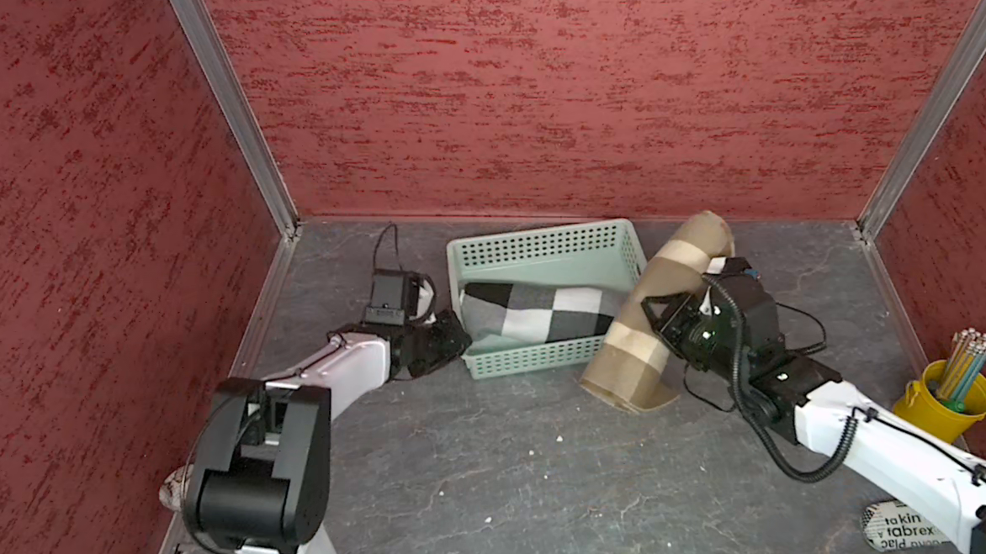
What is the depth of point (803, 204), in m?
1.244
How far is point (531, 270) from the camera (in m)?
1.147
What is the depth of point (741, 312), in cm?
62.1
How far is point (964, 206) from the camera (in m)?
1.001
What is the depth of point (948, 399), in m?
0.882
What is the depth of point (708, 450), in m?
0.935
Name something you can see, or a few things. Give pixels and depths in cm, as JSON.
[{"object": "black white checkered scarf", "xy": [495, 315], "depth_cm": 101.0}, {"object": "brown beige plaid scarf", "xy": [630, 369], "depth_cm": 78.3}, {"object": "yellow pencil cup", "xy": [918, 403], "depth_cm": 89.1}, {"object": "bundle of coloured pencils", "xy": [972, 347], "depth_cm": 84.4}]
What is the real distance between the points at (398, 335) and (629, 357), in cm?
29.2
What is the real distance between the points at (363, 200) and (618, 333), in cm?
66.2
